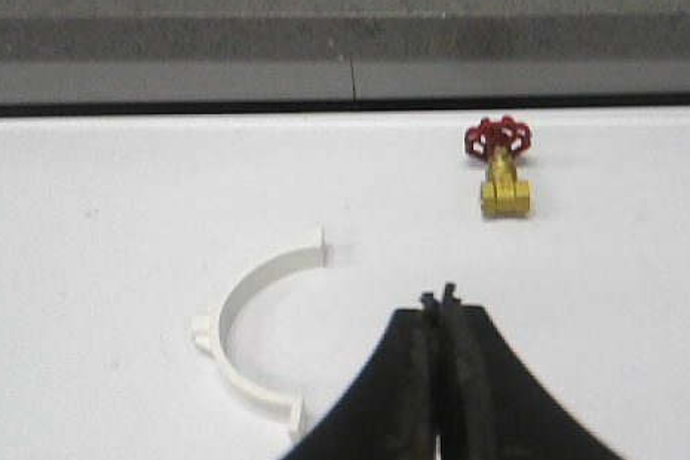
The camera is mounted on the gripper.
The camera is 14.6 in above the table.
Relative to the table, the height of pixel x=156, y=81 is 1.2 in.
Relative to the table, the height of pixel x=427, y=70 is 1.5 in.
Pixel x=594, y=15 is 3.6 in above the table.
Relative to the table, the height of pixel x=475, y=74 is 1.3 in.
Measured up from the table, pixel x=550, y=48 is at 2.3 in.
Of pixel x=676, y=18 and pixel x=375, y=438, pixel x=676, y=18 is lower.
